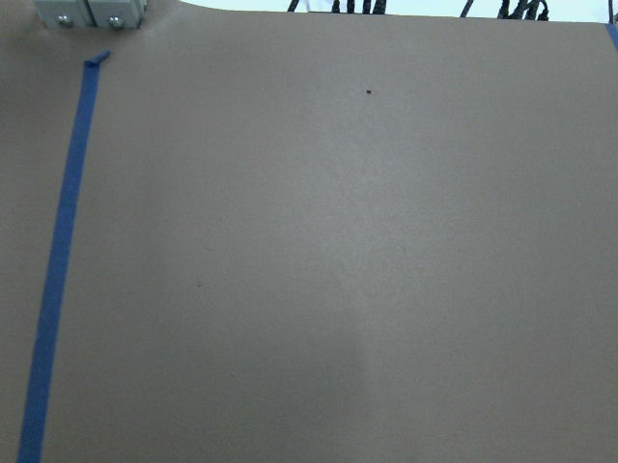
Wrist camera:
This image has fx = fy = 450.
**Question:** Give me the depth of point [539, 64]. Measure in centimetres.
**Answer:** 34.7 centimetres

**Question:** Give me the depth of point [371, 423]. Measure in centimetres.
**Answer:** 22.1 centimetres

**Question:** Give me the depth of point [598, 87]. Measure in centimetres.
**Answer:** 34.2 centimetres

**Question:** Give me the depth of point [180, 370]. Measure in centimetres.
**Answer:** 22.2 centimetres

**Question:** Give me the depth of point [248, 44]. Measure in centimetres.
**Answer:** 32.4 centimetres

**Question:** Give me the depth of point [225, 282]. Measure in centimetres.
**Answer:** 24.4 centimetres

